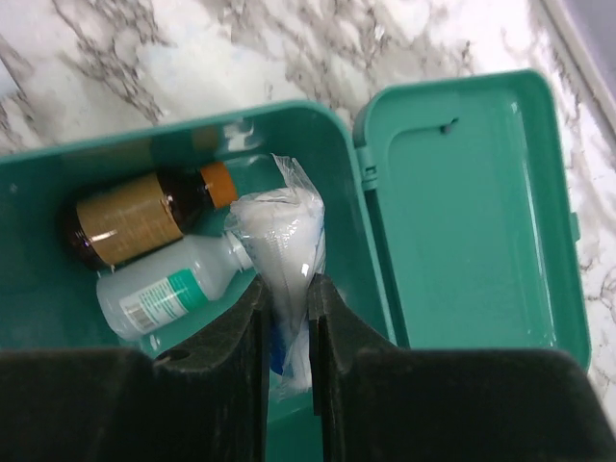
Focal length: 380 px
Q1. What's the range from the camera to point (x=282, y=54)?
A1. around 0.280 m

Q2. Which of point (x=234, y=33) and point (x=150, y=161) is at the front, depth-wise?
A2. point (x=150, y=161)

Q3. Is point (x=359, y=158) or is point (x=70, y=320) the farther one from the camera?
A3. point (x=70, y=320)

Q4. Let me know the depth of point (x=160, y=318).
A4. around 0.228 m

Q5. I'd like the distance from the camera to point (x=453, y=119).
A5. around 0.223 m

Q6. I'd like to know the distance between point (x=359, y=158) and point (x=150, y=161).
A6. around 0.111 m

